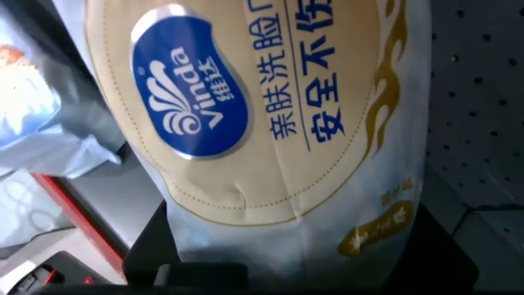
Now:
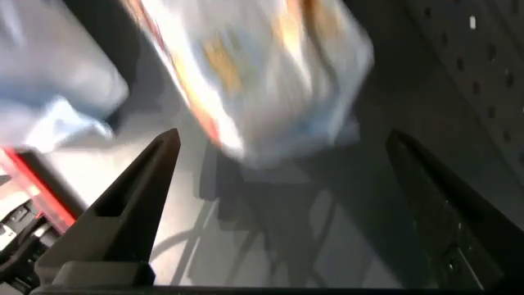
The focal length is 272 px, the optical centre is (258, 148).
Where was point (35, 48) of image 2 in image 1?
[82, 104]
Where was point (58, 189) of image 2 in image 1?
[81, 206]
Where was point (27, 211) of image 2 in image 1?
[32, 278]
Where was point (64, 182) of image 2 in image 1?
[85, 200]
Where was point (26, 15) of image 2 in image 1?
[79, 88]
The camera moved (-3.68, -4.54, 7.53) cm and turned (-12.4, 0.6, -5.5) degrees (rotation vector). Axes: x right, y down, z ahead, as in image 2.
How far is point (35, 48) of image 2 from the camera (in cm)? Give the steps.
Match in image 1: (82, 104)
Lens distortion: small
With the camera's turn undone = (82, 104) rotated by (12.4, -0.6, 5.5) degrees = (74, 21)
Shift in x = 74 - 35 = 39 px
Pixels from centre = 74 - 258 = -184 px
Depth = (focal length × move right - pixels from centre × move ahead) / shift = (272 × (-3.68) - (-184) × 7.53) / 39 = (-1000.96 - (-1385.52)) / 39 = 384.56 / 39 = 9.9 cm
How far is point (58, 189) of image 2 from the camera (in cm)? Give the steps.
Match in image 1: (81, 206)
Lens distortion: small
With the camera's turn undone = (81, 206) rotated by (12.4, -0.6, 5.5) degrees = (78, 129)
Shift in y = 129 - 189 = -60 px
Pixels from centre = 129 - 148 = -19 px
Depth = (focal length × move down - pixels from centre × move ahead) / shift = (272 × (-4.54) - (-19) × 7.53) / (-60) = (-1234.88 - (-143.07)) / (-60) = -1091.81 / (-60) = 18.2 cm
